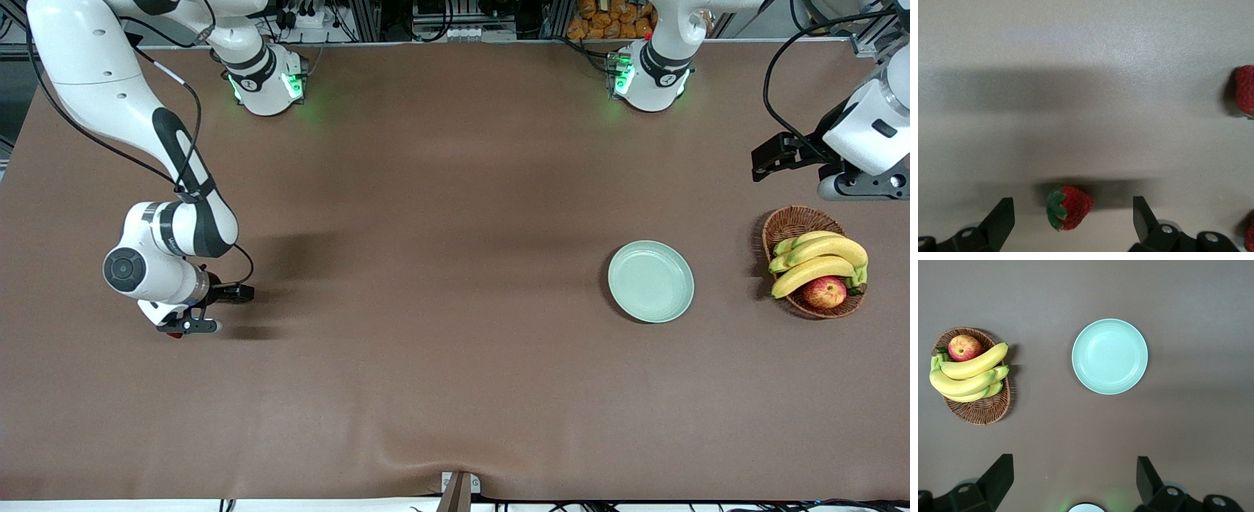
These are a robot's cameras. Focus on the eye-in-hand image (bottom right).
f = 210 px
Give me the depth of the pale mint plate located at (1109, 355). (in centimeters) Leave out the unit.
57.1
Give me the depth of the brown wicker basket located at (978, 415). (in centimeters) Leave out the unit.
63.4
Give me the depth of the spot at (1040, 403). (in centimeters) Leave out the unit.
62.7
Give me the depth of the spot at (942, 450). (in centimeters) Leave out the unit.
69.6
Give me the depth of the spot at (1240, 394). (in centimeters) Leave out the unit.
57.2
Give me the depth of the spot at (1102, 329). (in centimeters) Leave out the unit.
55.2
